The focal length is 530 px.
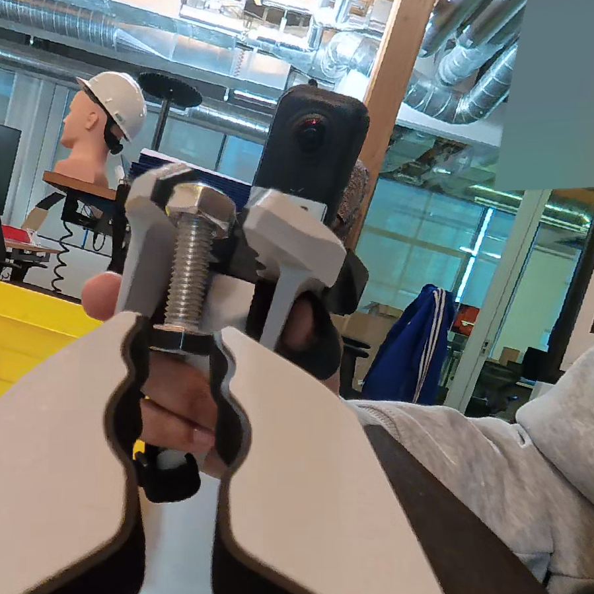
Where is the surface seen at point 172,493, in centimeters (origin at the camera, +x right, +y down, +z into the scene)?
(-6.0, 9.5, 23.6)

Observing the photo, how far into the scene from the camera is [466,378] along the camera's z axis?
420.4 centimetres

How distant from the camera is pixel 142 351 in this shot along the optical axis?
11.8 cm

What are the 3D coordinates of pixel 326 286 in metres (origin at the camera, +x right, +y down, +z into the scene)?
(0.007, -0.001, 0.177)

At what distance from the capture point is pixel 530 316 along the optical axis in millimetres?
5244

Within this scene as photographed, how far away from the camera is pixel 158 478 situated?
234 mm

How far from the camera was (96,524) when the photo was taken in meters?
0.067

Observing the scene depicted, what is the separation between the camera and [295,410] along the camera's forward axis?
0.096 meters

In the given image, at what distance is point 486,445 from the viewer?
35.7cm

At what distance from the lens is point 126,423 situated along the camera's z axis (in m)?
0.093

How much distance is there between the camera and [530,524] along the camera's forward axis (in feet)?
1.104
